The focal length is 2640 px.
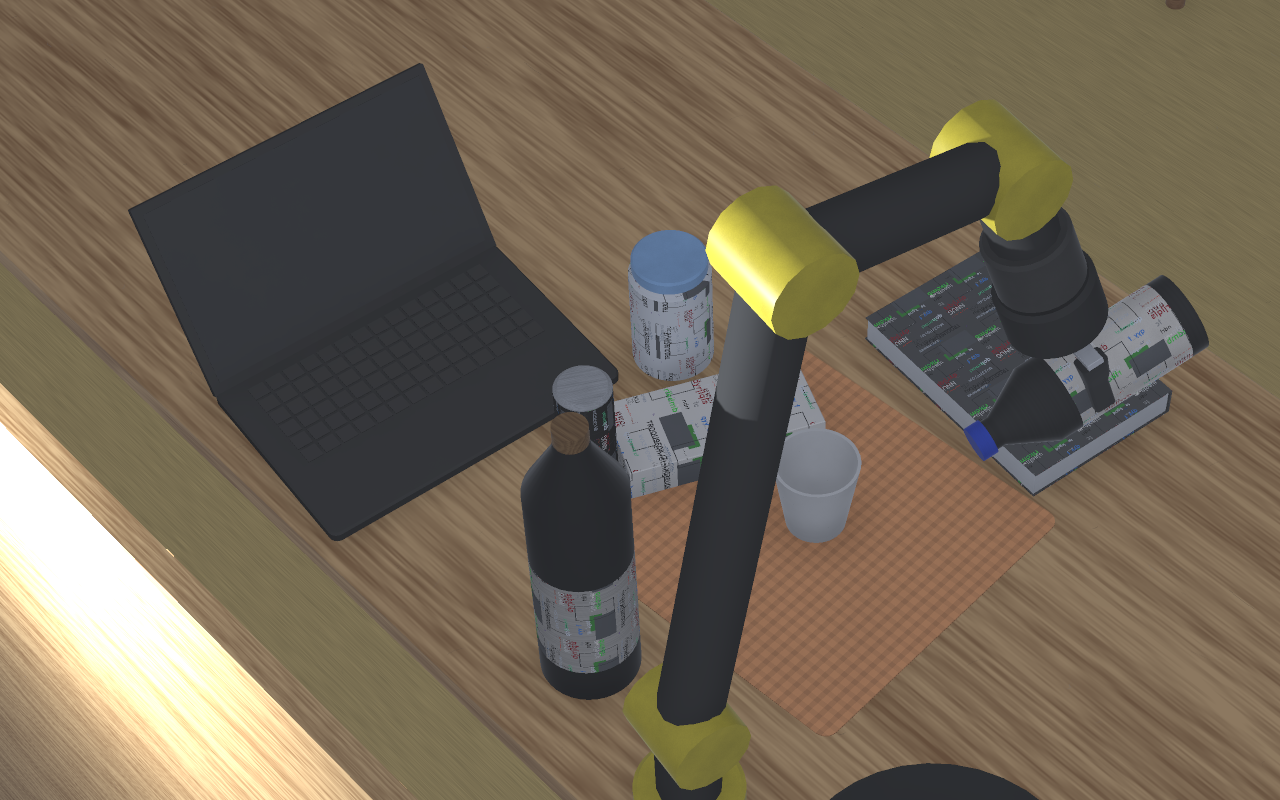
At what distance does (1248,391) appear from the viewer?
8.032ft

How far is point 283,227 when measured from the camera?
248.1 centimetres

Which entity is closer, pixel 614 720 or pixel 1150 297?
pixel 1150 297

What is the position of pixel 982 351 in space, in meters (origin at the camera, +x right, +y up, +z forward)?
(0.318, 0.045, 2.453)

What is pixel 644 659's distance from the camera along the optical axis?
7.477 ft

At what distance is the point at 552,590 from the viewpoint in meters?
2.145

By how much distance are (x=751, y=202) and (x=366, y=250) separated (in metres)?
0.849

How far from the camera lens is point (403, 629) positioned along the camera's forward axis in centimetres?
231.0

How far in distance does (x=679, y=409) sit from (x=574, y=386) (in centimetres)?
14.3

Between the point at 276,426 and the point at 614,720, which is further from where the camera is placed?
the point at 276,426

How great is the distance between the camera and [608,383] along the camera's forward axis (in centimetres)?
230.7

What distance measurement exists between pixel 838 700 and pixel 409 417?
0.497 metres

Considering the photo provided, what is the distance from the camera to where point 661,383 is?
8.145 ft

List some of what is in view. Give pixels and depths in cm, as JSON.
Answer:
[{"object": "bottle", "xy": [1058, 388], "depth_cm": 204.8}, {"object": "cup", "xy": [817, 483], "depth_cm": 237.3}]

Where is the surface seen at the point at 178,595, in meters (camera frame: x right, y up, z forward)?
(-0.301, -0.127, 1.720)

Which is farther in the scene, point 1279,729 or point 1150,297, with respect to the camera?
point 1279,729

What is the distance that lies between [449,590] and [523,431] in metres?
0.185

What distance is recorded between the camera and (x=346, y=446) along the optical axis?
95.74 inches
